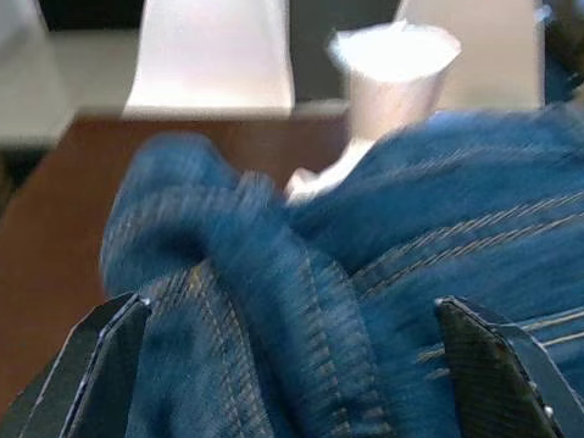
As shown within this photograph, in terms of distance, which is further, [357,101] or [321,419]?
[357,101]

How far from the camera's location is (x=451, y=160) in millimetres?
173

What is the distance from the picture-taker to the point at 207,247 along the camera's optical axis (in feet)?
0.47

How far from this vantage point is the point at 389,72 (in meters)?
0.39

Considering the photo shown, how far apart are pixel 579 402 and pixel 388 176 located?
10.7 centimetres

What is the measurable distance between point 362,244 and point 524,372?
0.250 ft

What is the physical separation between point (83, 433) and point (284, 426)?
0.161 ft

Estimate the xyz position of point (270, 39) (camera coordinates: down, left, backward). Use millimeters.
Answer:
(-372, 47, -1053)

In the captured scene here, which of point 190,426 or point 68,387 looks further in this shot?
point 190,426

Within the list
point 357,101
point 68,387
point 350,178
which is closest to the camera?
point 68,387

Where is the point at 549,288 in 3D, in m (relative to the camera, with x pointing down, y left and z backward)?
(0.019, -0.068, -0.134)

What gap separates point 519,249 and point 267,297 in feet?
0.24

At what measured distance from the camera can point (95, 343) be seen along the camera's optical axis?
81mm

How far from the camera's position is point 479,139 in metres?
0.18

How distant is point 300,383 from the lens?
110 mm

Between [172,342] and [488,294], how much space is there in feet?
0.28

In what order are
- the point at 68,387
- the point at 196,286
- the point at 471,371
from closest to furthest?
the point at 68,387, the point at 471,371, the point at 196,286

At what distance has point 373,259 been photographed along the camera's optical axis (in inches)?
5.77

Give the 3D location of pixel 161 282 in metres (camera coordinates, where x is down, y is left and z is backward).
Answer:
(0.019, 0.038, -0.143)

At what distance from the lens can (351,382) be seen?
0.355 feet

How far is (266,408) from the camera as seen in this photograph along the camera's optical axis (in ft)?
0.36

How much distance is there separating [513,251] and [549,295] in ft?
0.05

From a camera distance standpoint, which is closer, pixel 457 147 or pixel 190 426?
pixel 190 426
